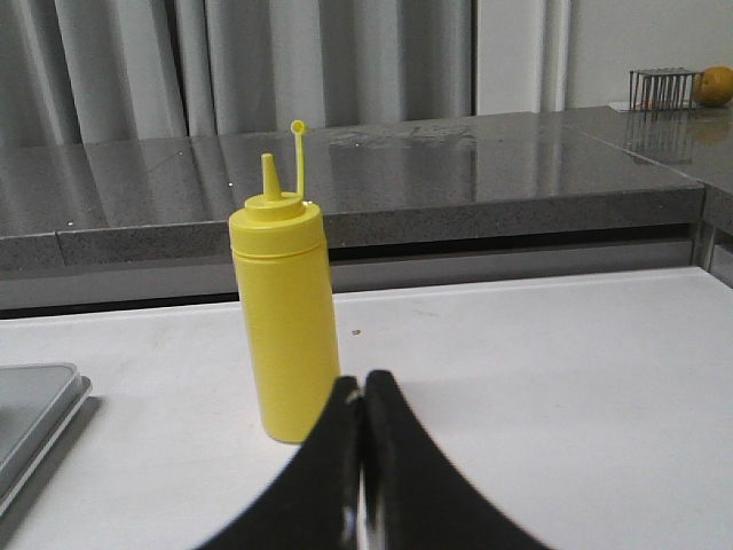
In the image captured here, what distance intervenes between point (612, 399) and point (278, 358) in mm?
236

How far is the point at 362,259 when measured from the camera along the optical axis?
1.999ft

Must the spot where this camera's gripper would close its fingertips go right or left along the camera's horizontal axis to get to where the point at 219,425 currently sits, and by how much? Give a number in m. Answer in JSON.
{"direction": "left", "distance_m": 0.112}

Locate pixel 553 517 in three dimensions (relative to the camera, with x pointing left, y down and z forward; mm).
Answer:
(-101, 140, 311)

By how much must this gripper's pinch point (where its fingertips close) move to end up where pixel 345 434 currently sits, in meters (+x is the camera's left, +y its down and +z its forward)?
(0.005, -0.005, -0.029)

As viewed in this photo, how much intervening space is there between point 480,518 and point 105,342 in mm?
566

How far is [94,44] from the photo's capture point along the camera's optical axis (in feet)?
3.674

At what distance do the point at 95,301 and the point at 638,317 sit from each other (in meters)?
0.556

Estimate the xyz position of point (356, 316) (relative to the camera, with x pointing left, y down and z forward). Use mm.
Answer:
(14, 53, 556)

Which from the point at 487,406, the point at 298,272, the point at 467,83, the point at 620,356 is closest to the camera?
the point at 298,272

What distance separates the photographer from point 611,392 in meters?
0.409

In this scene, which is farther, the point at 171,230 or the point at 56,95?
the point at 56,95

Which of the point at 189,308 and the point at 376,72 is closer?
the point at 189,308

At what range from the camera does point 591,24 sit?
40.83 inches

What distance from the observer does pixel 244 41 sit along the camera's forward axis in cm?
115.0

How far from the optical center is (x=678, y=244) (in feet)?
1.919

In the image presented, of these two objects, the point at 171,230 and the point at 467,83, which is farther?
the point at 467,83

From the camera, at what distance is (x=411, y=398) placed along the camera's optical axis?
425 mm

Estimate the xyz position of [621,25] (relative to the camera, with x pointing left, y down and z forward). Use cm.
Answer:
(-45.9, -43.5, 103.7)

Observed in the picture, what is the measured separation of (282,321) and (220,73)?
0.916m

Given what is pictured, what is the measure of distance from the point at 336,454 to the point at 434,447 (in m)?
0.015

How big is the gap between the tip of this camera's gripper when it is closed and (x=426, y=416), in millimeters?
299

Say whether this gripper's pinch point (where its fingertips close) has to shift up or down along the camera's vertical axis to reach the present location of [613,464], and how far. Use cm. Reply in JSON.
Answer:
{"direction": "down", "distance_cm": 9.0}

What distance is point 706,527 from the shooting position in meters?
0.296

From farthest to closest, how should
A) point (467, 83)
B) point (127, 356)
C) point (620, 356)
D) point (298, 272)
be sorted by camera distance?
point (467, 83) > point (127, 356) > point (620, 356) > point (298, 272)

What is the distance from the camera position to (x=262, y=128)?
121.7 centimetres

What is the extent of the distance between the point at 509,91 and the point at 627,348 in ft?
2.433
